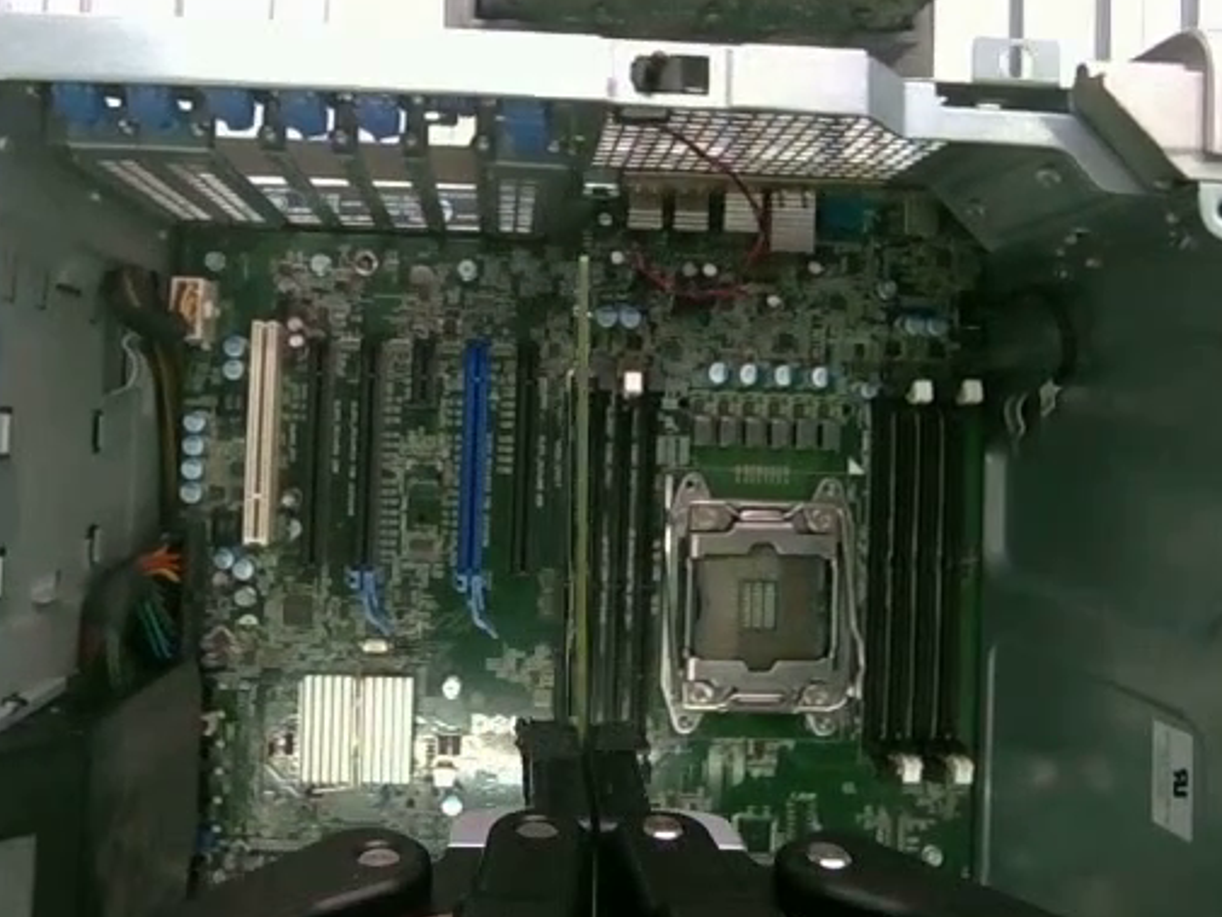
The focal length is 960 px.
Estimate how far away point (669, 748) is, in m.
0.378
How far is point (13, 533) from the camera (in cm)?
26.4
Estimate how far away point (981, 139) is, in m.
0.253
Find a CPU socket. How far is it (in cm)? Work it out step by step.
Location: (763, 639)
Opposite edges: (761, 502), (761, 712)
Span in the image = 712 - 502 = 210 px
True span ≈ 8.3 cm
Distance = focal length × true span / span in the image = 960 × 8.3 / 210 = 37.9 cm
